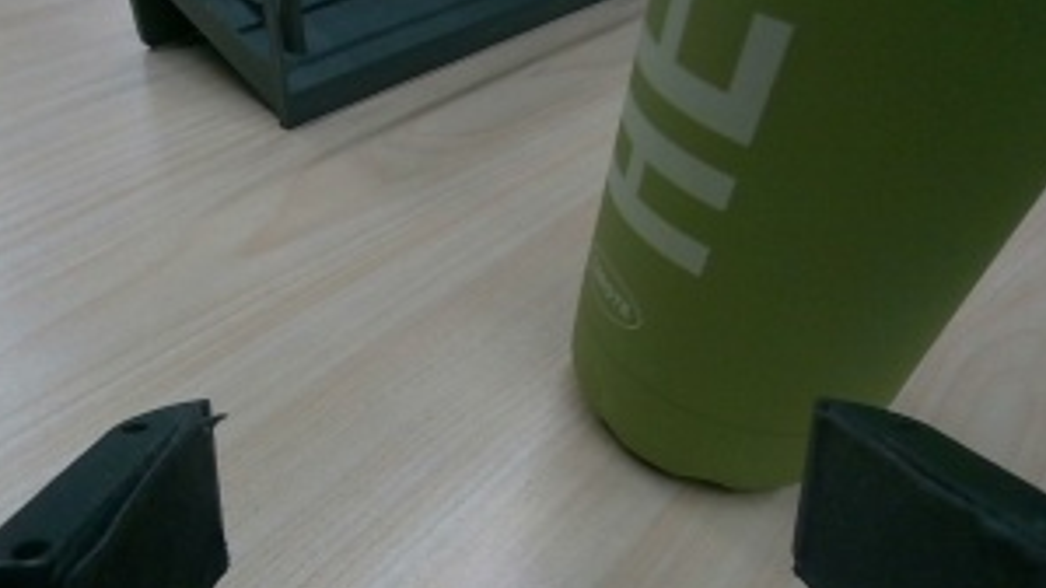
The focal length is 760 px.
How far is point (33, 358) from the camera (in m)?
0.187
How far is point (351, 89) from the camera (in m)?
0.280
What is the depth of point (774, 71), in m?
0.104
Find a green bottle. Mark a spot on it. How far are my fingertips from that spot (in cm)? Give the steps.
Where the fingertips would meet: pixel (516, 436), depth ~ 11.4 cm
Green bottle: pixel (865, 99), depth ~ 10.0 cm
Ahead = object depth - fingertip depth = 10.0 - 11.4 = -1.4 cm
Right of the fingertips ~ 4.5 cm
Down from the fingertips ~ -4.5 cm
Distance = sqrt(ahead**2 + right**2 + down**2) = sqrt((-1.4)**2 + 4.5**2 + (-4.5)**2) = 6.5 cm
